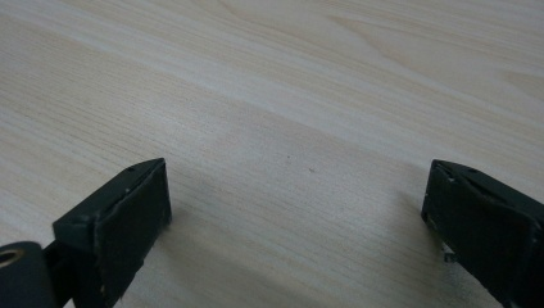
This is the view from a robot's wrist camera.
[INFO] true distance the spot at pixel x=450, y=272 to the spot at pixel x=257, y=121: 9 centimeters
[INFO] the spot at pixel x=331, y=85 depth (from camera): 13 centimeters
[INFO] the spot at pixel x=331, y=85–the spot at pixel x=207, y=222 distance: 8 centimeters
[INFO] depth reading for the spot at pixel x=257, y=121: 12 centimeters
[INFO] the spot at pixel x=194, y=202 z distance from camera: 10 centimeters
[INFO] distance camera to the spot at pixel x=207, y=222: 10 centimeters
